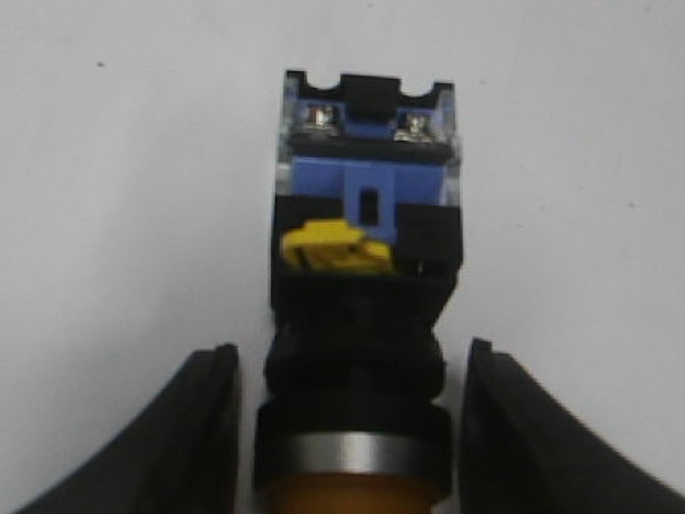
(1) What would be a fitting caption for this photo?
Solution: A push-button switch lying between two black gripper fingers on a pale surface.
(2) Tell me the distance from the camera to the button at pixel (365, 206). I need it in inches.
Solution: 4.7 in.
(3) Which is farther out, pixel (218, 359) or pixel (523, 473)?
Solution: Pixel (218, 359).
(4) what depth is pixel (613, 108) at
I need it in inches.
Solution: 6.8 in.
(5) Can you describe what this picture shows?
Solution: A black and blue electrical part with a yellow lever, a metallic ring and an orange end lies on a pale grey surface between two dark gripper fingers.
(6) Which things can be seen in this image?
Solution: A push-button switch with a yellow lever and screw terminals, two black gripper fingers, and a pale surface with a few dark specks.
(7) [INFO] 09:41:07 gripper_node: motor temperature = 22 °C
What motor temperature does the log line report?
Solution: 22 °C
